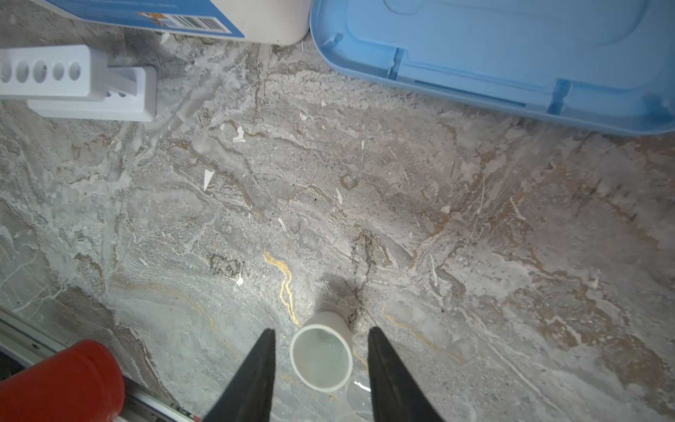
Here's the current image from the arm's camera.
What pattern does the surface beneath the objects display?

The surface displays a marbled pattern of grey and brown with irregular veins and pale flecks.

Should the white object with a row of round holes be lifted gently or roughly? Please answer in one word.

Gently

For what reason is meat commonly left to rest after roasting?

Meat is commonly left to rest so that it retains more of its juices when it is carved.

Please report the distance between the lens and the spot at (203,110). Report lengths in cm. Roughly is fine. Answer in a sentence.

The distance from the camera to the spot at (203,110) comes out to 22 centimetres.

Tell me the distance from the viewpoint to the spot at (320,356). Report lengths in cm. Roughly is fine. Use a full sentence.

From the viewpoint of this photo, the spot at (320,356) is 18 centimetres away.

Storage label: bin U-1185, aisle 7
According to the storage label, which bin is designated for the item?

The designated bin is U-1185.

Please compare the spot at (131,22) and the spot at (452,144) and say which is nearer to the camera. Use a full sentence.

Between the spot at (131,22) and the spot at (452,144), the lens is nearest to the spot at (452,144).

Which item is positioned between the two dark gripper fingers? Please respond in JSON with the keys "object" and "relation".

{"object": "white cylindrical item with a round opening", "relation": "between the gripper fingers"}

